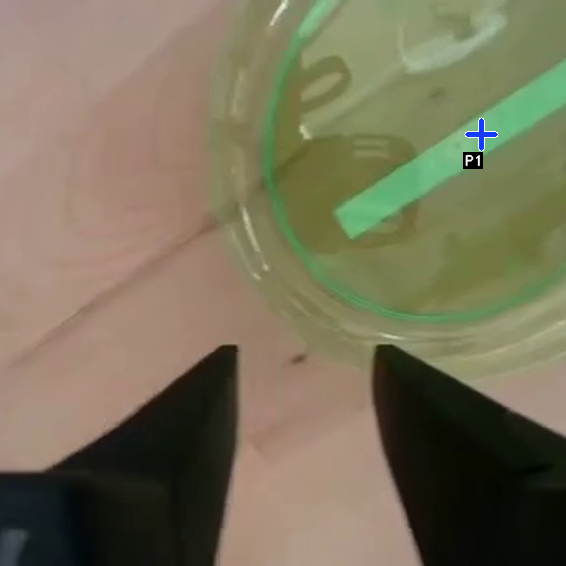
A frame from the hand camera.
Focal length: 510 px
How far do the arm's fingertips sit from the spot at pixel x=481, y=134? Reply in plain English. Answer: Distance from the fingertips to the spot at pixel x=481, y=134: 9.8 cm.
